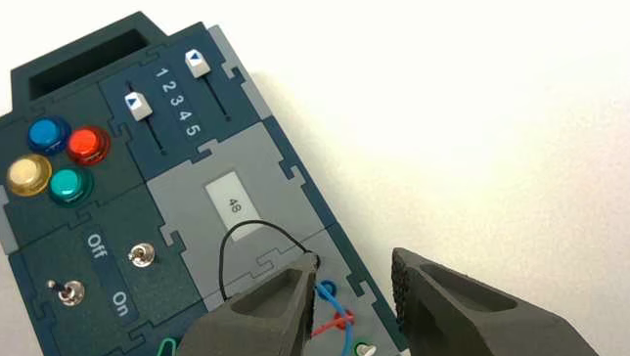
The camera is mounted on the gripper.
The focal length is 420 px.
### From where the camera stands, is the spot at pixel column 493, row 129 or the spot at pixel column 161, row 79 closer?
The spot at pixel column 161, row 79.

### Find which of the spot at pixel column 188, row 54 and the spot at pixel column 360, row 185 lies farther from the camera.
The spot at pixel column 360, row 185.

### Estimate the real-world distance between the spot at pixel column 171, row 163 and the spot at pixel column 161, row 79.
7.3 cm.

